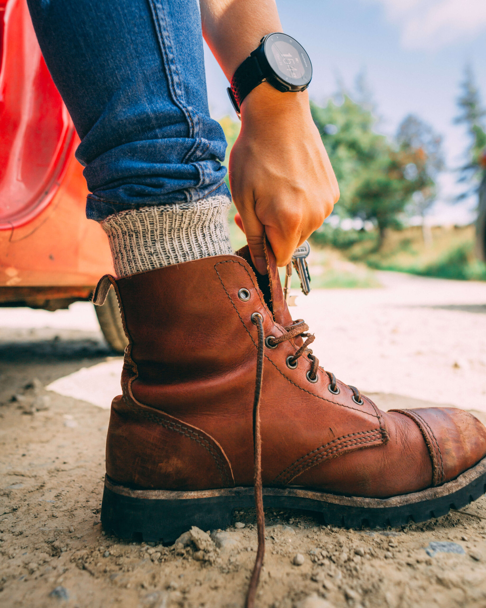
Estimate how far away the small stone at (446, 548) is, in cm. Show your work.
Edge pixels: (425, 550), (462, 547)
Physical size: about 2.5 cm
Apparent size = sqrt((462 - 425)^2 + (550 - 547)^2) = 37 px
Focal length: about 540 px
Depth = focal length * physical size / apparent size = 540 * 2.5 / 37 = 36.5 cm
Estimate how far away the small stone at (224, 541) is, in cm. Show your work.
Edge pixels: (212, 537), (242, 537)
Physical size: about 2.1 cm
Apparent size = 242 - 212 = 30 px
Depth = focal length * physical size / apparent size = 540 * 2.1 / 30 = 37.8 cm
